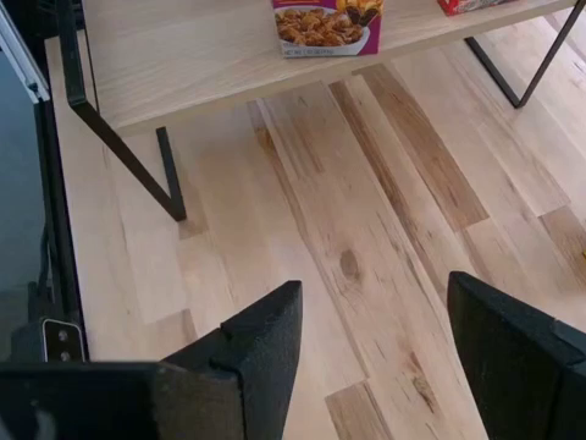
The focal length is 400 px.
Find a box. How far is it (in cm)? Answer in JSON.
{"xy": [327, 28], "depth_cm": 28.2}
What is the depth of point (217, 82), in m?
0.296
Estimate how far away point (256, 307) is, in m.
0.082
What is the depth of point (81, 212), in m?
0.418
